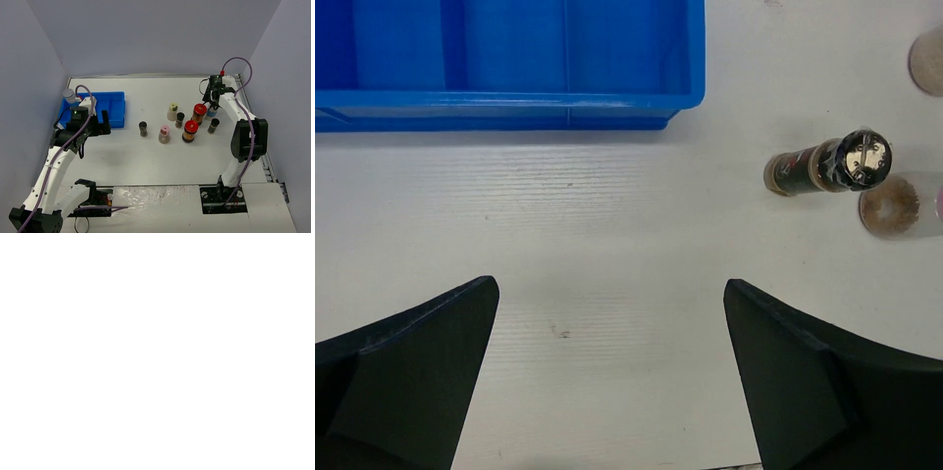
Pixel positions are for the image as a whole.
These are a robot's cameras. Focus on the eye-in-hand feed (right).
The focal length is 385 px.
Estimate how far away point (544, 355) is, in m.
0.330
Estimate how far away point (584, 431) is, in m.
0.338
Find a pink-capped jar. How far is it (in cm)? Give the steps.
Location: (894, 205)
Endpoints: (900, 173), (900, 238)
Apparent size = 238 − 173 = 65 px
Real size ≈ 6.4 cm
Depth = focal length × real size ÷ apparent size = 385 × 6.4 ÷ 65 = 37.9 cm
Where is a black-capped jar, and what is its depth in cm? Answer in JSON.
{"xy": [835, 163], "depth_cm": 25.6}
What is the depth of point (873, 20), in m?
0.362
